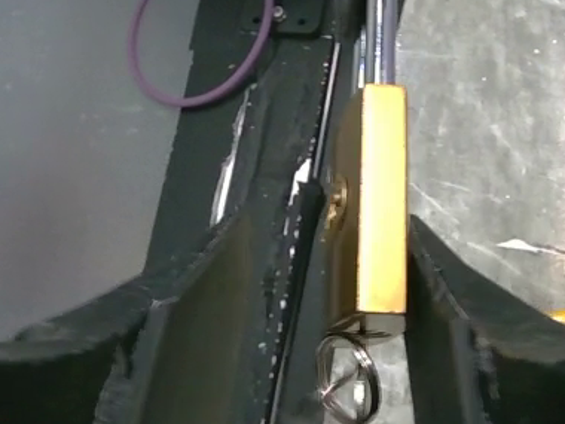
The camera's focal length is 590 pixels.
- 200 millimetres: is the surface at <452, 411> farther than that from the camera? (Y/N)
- N
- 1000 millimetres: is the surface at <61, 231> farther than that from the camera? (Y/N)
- N
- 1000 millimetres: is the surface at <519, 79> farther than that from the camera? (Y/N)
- N
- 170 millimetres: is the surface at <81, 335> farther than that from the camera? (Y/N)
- N
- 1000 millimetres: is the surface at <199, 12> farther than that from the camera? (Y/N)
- N
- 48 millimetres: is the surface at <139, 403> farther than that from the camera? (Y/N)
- Y
